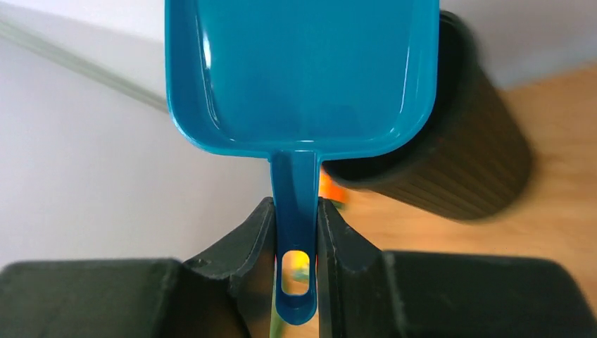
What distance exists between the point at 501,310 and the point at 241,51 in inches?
5.42

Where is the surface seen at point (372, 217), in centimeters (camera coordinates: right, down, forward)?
(16.7, 11.0, 66.0)

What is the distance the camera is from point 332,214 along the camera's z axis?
0.12 meters

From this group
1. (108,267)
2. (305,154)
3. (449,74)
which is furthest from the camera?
(449,74)

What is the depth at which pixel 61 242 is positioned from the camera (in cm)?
70.5

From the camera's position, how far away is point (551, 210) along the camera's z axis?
1.375 ft

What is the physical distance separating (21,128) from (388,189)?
828mm

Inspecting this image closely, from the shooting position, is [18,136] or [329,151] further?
[18,136]

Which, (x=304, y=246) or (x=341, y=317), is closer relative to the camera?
(x=341, y=317)

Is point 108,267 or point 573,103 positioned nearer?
point 108,267

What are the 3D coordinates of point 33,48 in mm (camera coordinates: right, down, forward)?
(-641, -290, 732)

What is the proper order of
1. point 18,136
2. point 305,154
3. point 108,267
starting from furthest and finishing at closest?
point 18,136
point 305,154
point 108,267

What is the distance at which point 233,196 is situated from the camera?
98.9 cm

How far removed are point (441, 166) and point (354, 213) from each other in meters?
0.40

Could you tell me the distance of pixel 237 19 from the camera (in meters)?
0.14

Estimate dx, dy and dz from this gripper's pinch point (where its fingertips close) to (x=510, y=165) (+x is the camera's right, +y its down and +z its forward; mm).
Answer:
(284, -20, 238)

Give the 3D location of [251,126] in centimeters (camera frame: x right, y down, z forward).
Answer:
(-2.1, -1.9, 14.2)

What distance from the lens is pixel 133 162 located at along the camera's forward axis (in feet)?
2.71

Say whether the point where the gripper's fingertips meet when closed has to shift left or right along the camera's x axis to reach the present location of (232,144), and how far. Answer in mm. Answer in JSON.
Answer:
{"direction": "left", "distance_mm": 23}

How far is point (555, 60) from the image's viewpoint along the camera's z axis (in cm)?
47.4

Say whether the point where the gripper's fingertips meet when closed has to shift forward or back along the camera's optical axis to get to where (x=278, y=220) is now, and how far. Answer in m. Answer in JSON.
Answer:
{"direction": "back", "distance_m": 0.021}

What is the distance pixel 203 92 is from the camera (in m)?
0.14

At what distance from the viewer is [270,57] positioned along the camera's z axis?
0.460 feet

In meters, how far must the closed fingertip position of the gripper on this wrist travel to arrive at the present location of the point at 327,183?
0.58

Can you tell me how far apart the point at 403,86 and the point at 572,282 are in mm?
117

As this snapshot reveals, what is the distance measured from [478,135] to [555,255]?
23.1 centimetres

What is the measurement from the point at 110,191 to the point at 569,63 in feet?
3.25
